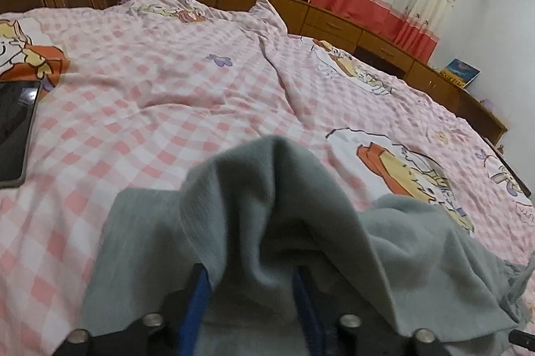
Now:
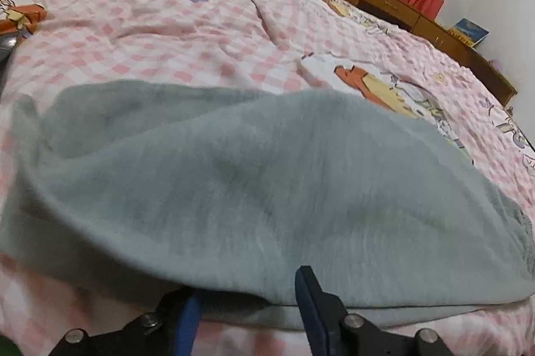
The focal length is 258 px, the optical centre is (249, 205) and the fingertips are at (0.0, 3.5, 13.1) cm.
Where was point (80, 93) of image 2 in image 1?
[143, 203]
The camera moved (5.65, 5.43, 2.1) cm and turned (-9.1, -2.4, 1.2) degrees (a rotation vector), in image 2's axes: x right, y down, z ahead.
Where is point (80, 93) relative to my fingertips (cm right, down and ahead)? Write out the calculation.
In image 1: (143, 203)
Lens distortion: too large to triangulate
Depth by eye ~ 14.7 cm
Right of the camera ~ -12.4 cm
Down from the camera ~ -8.3 cm
From the fingertips = (right, down, depth) - fingertips = (-12.4, -8.3, 14.7) - (0.0, 3.5, 13.1) = (-12.4, -11.8, 1.6) cm
Between the fingers? no
